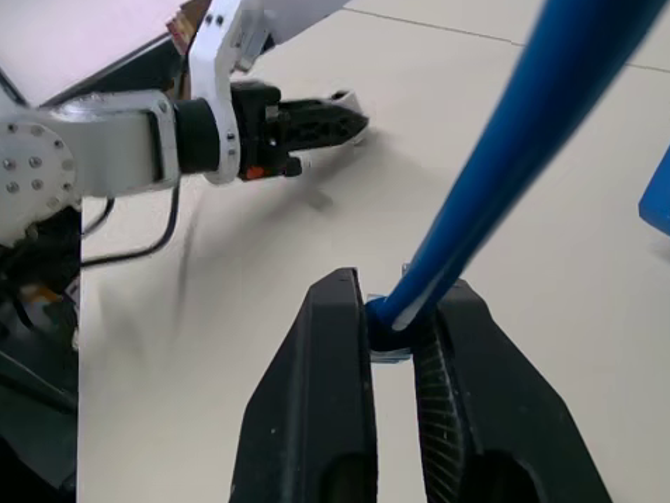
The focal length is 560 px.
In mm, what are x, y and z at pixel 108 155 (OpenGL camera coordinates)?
(-126, 54, -305)

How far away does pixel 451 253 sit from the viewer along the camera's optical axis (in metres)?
0.062

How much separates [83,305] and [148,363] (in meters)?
0.114

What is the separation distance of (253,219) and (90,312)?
13.4 cm

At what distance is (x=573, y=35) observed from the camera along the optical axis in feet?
0.135

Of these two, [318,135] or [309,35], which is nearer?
[318,135]

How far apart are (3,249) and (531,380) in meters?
0.312

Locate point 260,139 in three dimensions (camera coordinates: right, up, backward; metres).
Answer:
(-0.046, 0.069, -0.340)

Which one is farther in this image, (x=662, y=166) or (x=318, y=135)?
(x=318, y=135)

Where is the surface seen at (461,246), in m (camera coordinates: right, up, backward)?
(0.014, 0.001, -0.061)

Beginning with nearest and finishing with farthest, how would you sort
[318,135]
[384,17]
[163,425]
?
[163,425], [318,135], [384,17]

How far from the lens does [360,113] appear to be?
386 millimetres

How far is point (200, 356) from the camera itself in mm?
307

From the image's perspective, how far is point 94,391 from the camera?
0.325m

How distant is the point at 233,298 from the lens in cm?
33.3

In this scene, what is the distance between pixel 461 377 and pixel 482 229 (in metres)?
0.020

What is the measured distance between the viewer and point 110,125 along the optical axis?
11.75 inches

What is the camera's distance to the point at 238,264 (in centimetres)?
35.9

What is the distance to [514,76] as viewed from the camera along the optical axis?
4.7 centimetres

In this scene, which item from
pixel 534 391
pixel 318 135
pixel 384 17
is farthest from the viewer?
pixel 384 17

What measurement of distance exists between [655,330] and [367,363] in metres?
0.178

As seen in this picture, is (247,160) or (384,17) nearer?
(247,160)

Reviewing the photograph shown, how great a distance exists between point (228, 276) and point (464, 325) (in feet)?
0.957
